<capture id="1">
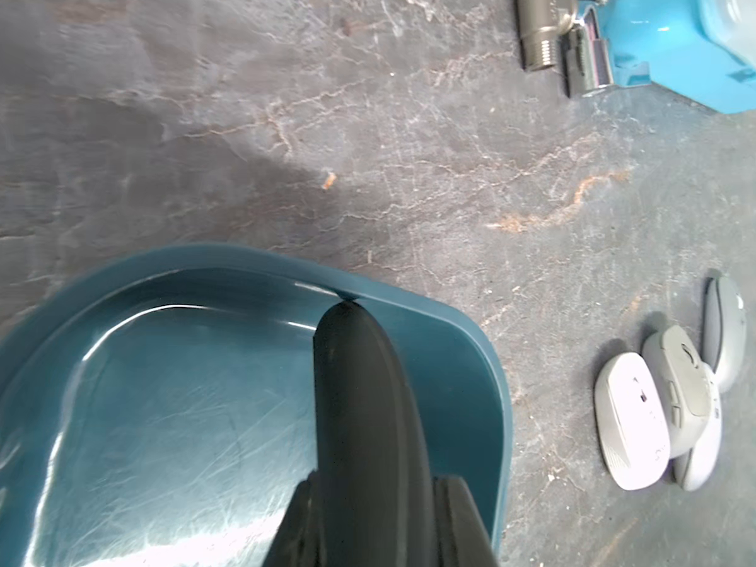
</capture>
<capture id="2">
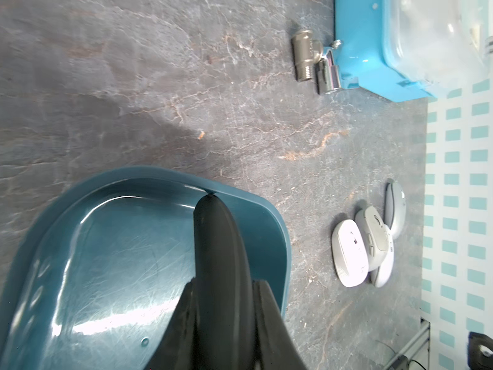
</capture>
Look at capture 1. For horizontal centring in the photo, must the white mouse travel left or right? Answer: left
